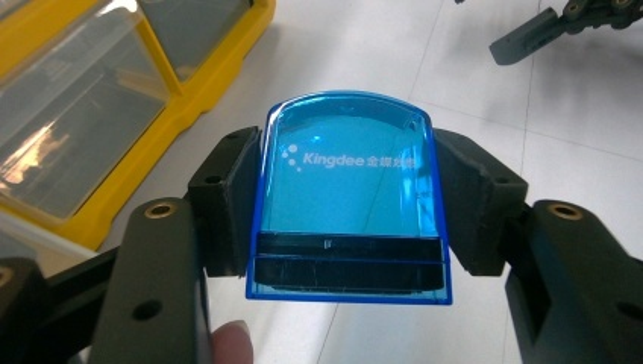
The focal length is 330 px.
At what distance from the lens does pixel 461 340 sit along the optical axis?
0.593 feet

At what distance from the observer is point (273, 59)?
0.297 metres

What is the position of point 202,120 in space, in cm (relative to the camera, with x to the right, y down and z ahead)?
(-9.5, -4.9, 26.2)

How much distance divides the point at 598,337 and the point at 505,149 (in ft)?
0.747

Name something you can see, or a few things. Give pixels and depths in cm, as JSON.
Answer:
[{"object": "blue box", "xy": [349, 197], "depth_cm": 8.3}]

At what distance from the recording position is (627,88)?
0.897 feet

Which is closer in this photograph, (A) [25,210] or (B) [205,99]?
(A) [25,210]

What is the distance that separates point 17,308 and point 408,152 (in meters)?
0.088

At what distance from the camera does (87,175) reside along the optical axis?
19.7cm

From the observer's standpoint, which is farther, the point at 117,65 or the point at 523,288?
the point at 117,65

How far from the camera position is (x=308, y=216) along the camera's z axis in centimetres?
8.1

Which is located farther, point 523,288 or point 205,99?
point 205,99

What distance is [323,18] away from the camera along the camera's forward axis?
1.074 ft

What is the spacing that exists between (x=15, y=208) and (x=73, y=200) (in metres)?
0.029

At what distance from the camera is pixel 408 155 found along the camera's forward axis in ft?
0.292

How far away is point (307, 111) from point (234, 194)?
0.033 m

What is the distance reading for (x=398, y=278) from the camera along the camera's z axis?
0.075 meters

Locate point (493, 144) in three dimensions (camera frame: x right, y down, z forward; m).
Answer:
(0.130, -0.028, 0.247)
